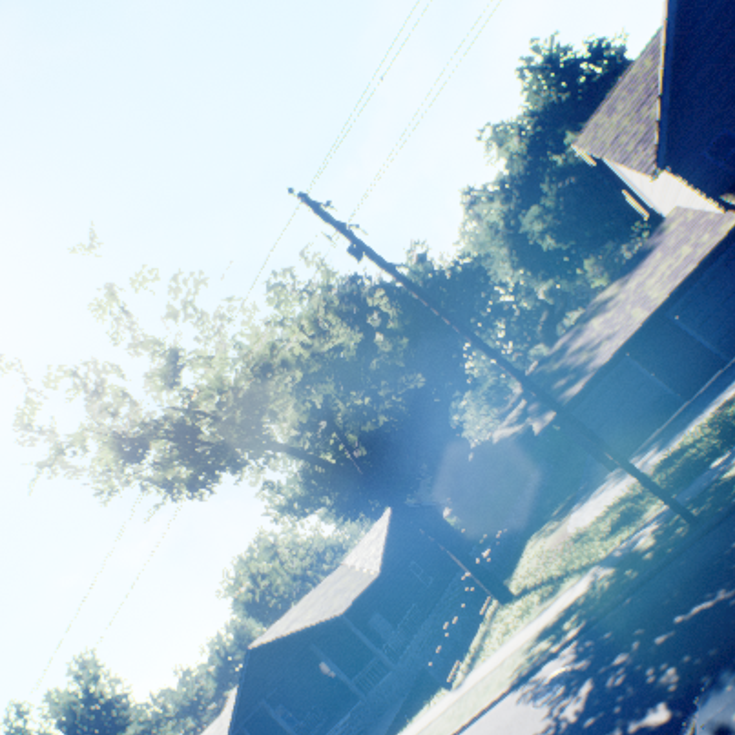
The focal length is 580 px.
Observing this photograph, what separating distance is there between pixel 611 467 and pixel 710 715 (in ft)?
73.1

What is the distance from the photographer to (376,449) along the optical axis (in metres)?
48.0

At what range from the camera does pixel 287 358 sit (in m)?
25.9

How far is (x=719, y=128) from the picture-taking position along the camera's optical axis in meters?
23.0

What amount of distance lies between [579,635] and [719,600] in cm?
459

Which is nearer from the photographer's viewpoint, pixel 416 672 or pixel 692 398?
pixel 692 398

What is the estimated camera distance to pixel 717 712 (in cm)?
432

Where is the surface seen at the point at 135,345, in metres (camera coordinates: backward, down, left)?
(-20.14, -0.65, 7.95)

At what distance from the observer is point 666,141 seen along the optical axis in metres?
23.7

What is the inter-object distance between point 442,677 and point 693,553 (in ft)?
34.7

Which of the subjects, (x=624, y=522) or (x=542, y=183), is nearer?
(x=624, y=522)

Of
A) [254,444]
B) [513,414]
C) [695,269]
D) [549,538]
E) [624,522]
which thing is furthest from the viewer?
[513,414]

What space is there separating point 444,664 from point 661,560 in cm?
998

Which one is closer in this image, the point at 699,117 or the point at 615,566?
the point at 615,566

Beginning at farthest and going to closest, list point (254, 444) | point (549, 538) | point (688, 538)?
1. point (549, 538)
2. point (254, 444)
3. point (688, 538)

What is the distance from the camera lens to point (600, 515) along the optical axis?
20.6m

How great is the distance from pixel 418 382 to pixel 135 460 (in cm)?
1267

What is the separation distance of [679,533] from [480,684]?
7259mm

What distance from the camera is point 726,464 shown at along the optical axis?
45.3 feet

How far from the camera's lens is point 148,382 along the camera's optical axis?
20.3 m

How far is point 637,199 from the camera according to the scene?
32623 mm

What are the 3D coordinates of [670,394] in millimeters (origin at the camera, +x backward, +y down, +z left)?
(-24142, 1242, -12339)

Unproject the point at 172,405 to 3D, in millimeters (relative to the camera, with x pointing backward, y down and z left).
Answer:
(-23892, 1671, 8050)
